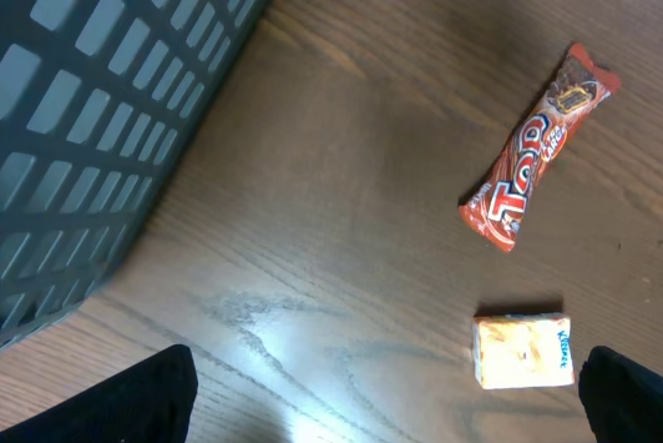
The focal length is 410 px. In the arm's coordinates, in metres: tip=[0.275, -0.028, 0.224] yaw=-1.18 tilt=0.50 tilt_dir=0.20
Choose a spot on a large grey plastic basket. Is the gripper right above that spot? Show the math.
Large grey plastic basket: pixel (105, 68)
Going straight down, the gripper lands at: (356, 277)
Gap right in the image ≈ -0.116 m
Gap up in the image ≈ 0.105 m
Image right, in the arm's axes = (cos(yaw), sin(yaw)) = (cos(-1.18), sin(-1.18)) = (0.381, -0.925)
Image up, in the arm's axes = (-sin(yaw), cos(yaw)) = (0.925, 0.381)
Move = gap right * image right + gap up * image up = -0.116 * (0.381, -0.925) + 0.105 * (0.925, 0.381) = (0.053, 0.147) m
Target = tip + move = (0.275, -0.028) + (0.053, 0.147) = (0.328, 0.119) m
Length of the move = sqrt(0.053^2 + 0.147^2) = 0.156 m
Lined up (within 0.02 m)? 0.156 >= 0.02, so no
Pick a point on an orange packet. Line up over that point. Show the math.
Orange packet: pixel (585, 85)
Going straight down, the gripper lands at: (356, 277)
Gap right in the image ≈ 0.181 m
Gap up in the image ≈ 0.155 m
Image right, in the arm's axes = (cos(yaw), sin(yaw)) = (cos(-1.18), sin(-1.18)) = (0.381, -0.925)
Image up, in the arm's axes = (-sin(yaw), cos(yaw)) = (0.925, 0.381)
Move = gap right * image right + gap up * image up = 0.181 * (0.381, -0.925) + 0.155 * (0.925, 0.381) = (0.212, -0.108) m
Target = tip + move = (0.275, -0.028) + (0.212, -0.108) = (0.487, -0.136) m
Length of the move = sqrt(0.212^2 + (-0.108)^2) = 0.238 m
Already lined up (within 0.02 m)? 0.238 >= 0.02, so no
